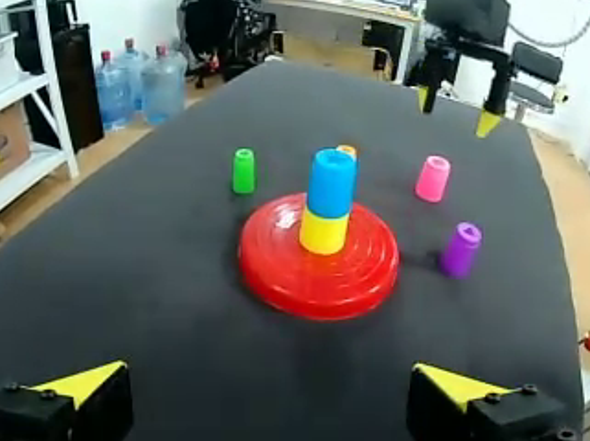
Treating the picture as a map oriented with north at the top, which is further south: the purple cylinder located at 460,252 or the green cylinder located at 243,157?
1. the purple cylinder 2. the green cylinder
1
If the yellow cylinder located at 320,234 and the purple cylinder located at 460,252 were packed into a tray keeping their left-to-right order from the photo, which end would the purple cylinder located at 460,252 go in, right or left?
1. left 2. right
2
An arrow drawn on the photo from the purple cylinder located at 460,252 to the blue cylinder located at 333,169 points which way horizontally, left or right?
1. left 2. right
1
